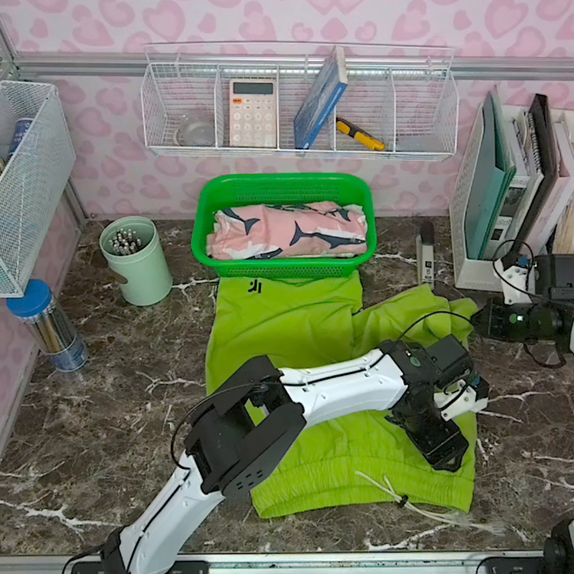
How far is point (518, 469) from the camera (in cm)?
86.1
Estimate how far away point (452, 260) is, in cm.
114.9
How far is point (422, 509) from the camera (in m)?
0.822
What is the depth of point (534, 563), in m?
0.764
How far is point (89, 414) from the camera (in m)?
0.926
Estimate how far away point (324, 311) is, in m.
1.040
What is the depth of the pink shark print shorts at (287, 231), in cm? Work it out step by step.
Edges: (286, 204), (288, 258)
True size ≈ 10.5 cm
Apparent size = √((288 − 286)² + (258 − 204)²) = 54 px
Focal length ≈ 520 px
Distance = focal length × true size / apparent size = 520 × 10.5 / 54 = 101.1 cm
